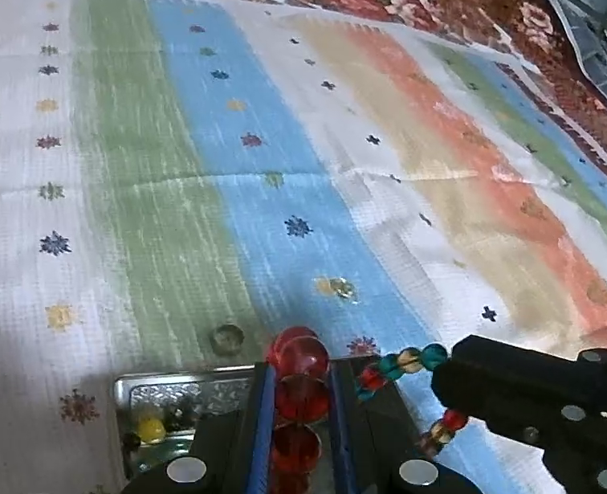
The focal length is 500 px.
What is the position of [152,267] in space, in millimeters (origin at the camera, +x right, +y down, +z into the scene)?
(-103, 13, 327)

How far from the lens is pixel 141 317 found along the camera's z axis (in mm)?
298

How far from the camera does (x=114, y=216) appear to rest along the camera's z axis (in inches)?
13.56

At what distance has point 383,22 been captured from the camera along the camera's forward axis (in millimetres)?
864

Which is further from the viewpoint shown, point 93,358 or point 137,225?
point 137,225

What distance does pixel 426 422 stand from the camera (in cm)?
30.2

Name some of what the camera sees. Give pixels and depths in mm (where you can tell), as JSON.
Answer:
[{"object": "red bead bracelet", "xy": [296, 412]}, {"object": "silver tray", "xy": [180, 396], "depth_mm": 226}]

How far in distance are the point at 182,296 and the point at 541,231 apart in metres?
0.426

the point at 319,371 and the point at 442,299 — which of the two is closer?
the point at 319,371

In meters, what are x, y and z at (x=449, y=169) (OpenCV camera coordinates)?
(0.170, -0.091, 0.555)

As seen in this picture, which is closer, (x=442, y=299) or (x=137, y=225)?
(x=137, y=225)

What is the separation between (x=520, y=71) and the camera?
39.92 inches

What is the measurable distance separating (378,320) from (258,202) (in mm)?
139

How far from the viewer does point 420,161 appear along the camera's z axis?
1.784ft

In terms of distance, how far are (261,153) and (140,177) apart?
12.3 centimetres

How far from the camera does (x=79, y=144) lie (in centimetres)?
38.2

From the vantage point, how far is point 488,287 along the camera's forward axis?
0.430m

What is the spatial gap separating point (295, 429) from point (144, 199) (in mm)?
290
